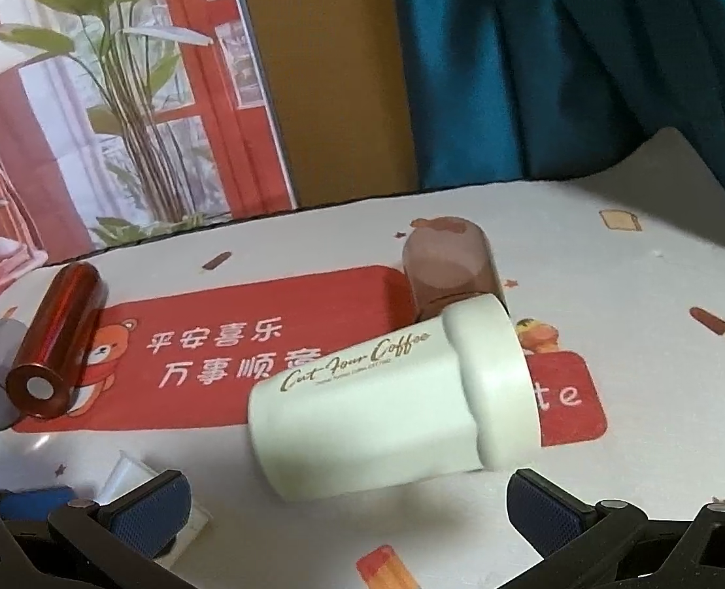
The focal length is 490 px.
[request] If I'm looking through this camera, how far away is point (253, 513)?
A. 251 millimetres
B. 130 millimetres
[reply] A
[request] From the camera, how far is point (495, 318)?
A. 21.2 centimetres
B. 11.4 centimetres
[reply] A
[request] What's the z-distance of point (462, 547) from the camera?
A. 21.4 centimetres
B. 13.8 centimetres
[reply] A
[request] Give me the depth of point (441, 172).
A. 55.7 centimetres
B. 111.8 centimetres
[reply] A
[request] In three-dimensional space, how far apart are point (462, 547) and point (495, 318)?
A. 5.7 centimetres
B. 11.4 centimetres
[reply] B
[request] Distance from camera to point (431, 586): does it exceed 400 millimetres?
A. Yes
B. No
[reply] B
